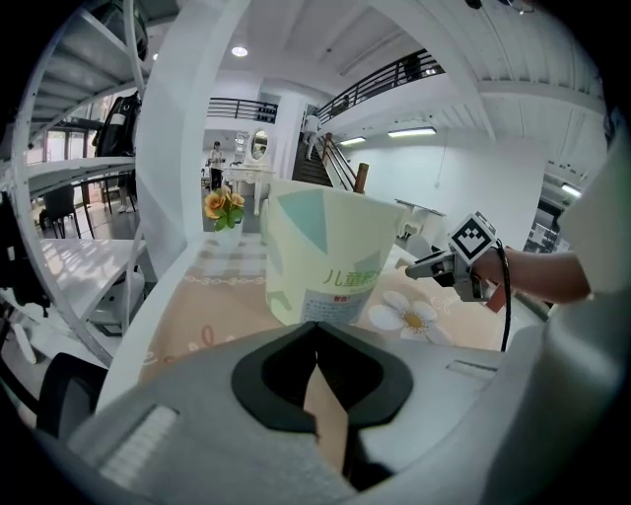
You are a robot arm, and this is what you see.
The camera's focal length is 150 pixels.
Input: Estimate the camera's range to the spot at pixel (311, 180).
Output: about 3556 mm
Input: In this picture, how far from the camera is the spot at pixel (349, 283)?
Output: about 153 mm
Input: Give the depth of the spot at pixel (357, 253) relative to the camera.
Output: about 138 mm
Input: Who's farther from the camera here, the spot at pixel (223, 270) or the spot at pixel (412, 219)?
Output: the spot at pixel (412, 219)
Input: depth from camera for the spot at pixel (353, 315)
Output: about 190 mm
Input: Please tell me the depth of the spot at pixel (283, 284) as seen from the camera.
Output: about 173 mm
